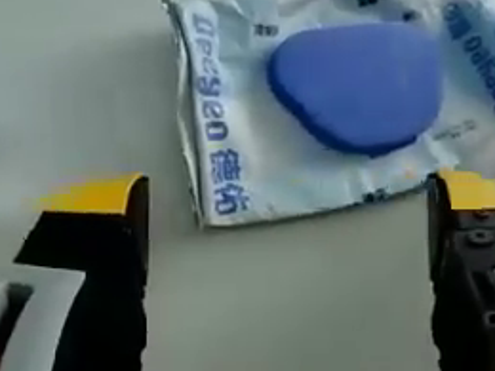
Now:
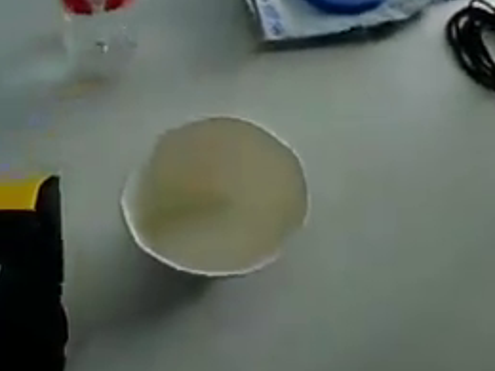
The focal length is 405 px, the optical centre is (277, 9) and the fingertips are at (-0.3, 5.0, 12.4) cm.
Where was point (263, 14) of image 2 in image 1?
[210, 172]
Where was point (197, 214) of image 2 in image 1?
out of view
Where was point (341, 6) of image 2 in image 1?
[358, 144]
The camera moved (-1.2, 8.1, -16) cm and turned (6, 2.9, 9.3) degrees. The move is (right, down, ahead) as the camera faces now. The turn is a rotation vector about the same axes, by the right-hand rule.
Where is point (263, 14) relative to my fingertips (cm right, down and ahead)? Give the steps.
In image 1: (210, 172)
Lens distortion: large, but it has little effect on this depth
Corrected for the turn = (210, 172) rotated by (-6, -2.9, -9.3) degrees = (217, 236)
Shift in y = 236 - 14 = 222 px
Pixels from centre = 236 - 9 = 227 px
Depth = (focal length * move down - pixels from centre * move ahead) / shift = (405 * 8.1 - 227 * (-16)) / 222 = (3280.5 - (-3632)) / 222 = 6912.5 / 222 = 31.1 cm
Right of the camera = (x - centre x) * depth / focal length = (263 - 277) * 31.1 / 405 = -1.1 cm
Down from the camera = (y - centre y) * depth / focal length = (14 - 9) * 31.1 / 405 = 0.4 cm
From the fingertips = (right, down, depth) - fingertips = (-1.1, 0.4, 31.1) - (-0.3, 5.0, 12.4) = (-0.8, -4.6, 18.7) cm
Between the fingers? no
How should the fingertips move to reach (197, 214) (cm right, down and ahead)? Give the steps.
In image 1: out of view, so can't triangulate
Depth ≈ 18.2 cm
Right of the camera ≈ -4.0 cm
Down from the camera ≈ 10.3 cm
From the fingertips = (right, down, depth) - fingertips = (-4.0, 10.3, 18.2) - (-0.3, 5.0, 12.4) = (-3.7, 5.3, 5.8) cm
Between the fingers? no
